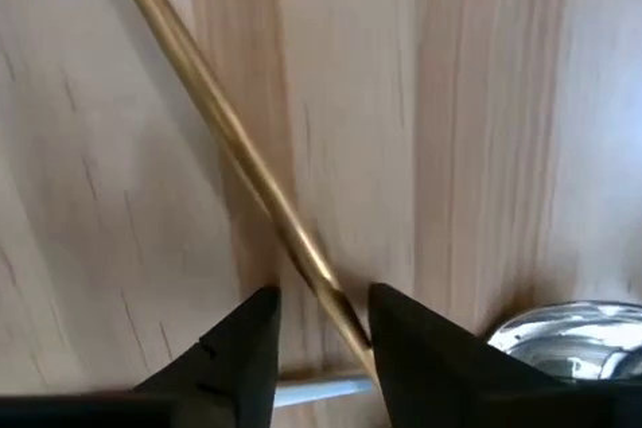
estimated depth of the gold spoon handle at 234,160: 0.09 meters.
hand-frame displacement to the silver bowl at 578,338: Right by 0.06 meters, down by 0.01 meters and back by 0.01 meters.
required lateral move for the gold spoon handle at 234,160: Left.
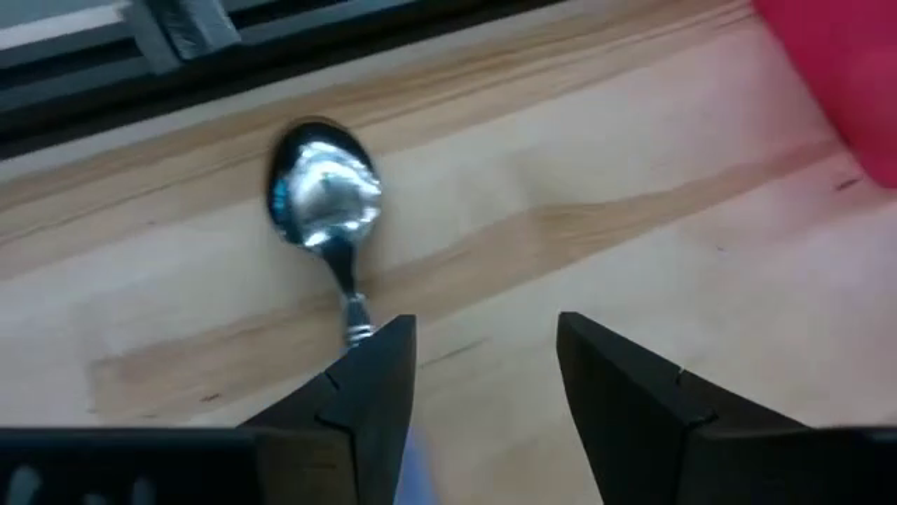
estimated depth of the purple-handled spoon at 325,211: 0.14 meters.
required lateral move for the purple-handled spoon at 325,211: Left.
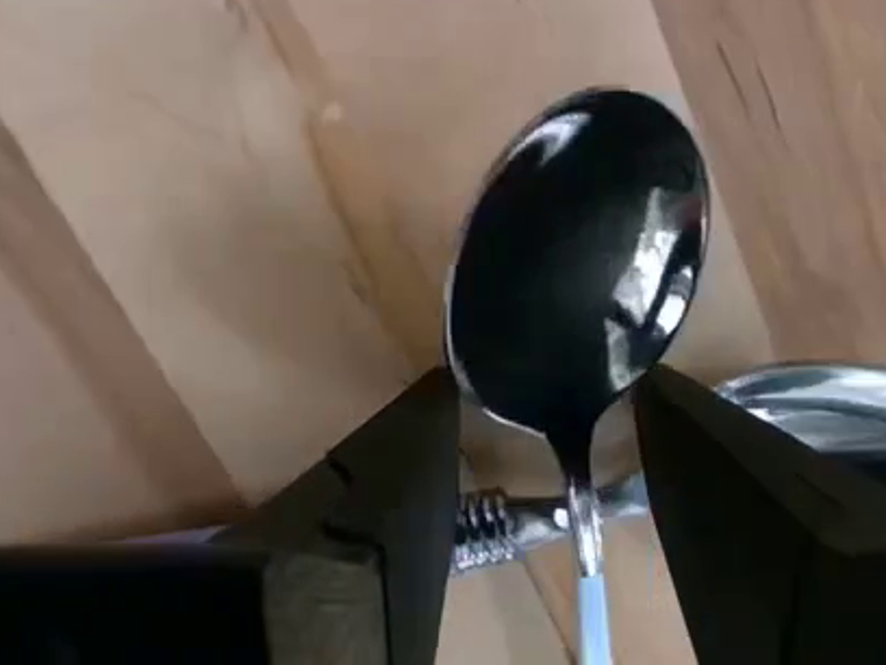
estimated depth of the pale-handled spoon at 578,298: 0.10 meters.
